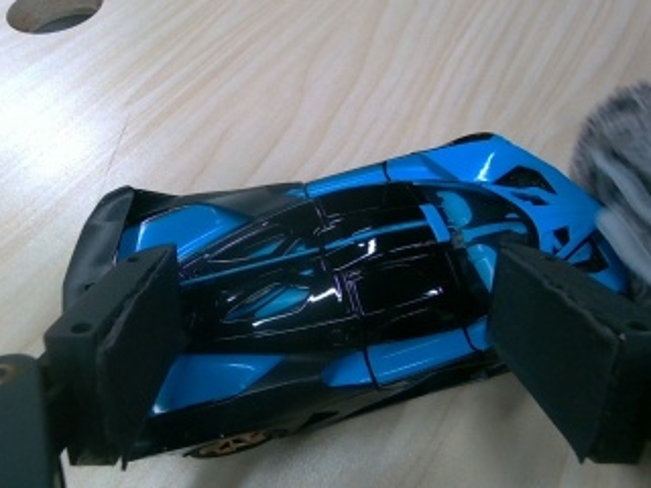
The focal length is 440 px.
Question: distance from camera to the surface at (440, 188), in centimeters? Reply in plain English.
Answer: The surface at (440, 188) sits 12.8 centimeters from the camera.

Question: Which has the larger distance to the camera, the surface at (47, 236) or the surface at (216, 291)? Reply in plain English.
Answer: Out of the surface at (47, 236) and the surface at (216, 291), the one further from the camera is the surface at (47, 236).

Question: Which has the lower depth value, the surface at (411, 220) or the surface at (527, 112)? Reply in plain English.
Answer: Checking the surface at (411, 220) against the surface at (527, 112), the one with less depth is the surface at (411, 220).

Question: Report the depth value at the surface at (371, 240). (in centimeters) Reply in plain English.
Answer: From the lens, the surface at (371, 240) is about 10.8 centimeters away.

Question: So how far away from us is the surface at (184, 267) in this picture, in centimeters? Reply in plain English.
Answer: From the viewpoint of this photo, the surface at (184, 267) is 9.6 centimeters away.

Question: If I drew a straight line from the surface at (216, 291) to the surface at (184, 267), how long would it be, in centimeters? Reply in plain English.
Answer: The surface at (216, 291) and the surface at (184, 267) are 0.9 centimeters apart.

